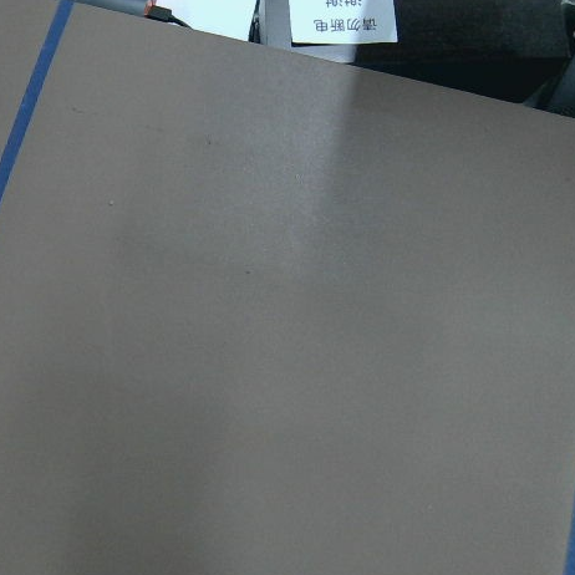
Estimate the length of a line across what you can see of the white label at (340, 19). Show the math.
Physical size ≈ 7.9 cm
Endpoints: (290, 19), (395, 19)
Apparent size = 395 - 290 = 105 px
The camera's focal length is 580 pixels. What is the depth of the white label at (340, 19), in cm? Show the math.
Distance from the camera = focal length × physical size / apparent size = 580 × 7.9 / 105 = 43.6 cm
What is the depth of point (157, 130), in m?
0.390
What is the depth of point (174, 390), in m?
0.358
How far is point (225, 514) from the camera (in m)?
0.344
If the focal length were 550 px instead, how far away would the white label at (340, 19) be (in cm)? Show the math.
Distance from the camera = focal length × physical size / apparent size = 550 × 7.9 / 105 = 41.4 cm
